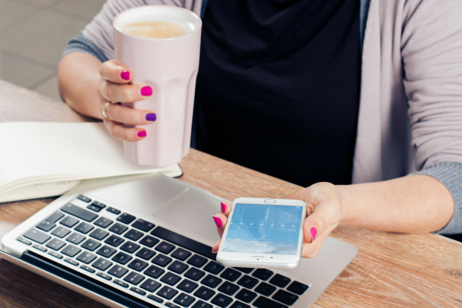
How much does the laptop keyboard located at (153, 260) measure along its longest side?
[A] 142.6 cm
[B] 43.5 cm
[C] 78.7 cm
[D] 24.0 cm
-> D
Could a parallel gripper set to 20 cm close around the white smartphone located at (264, 233)?
[A] Yes
[B] No
-> A
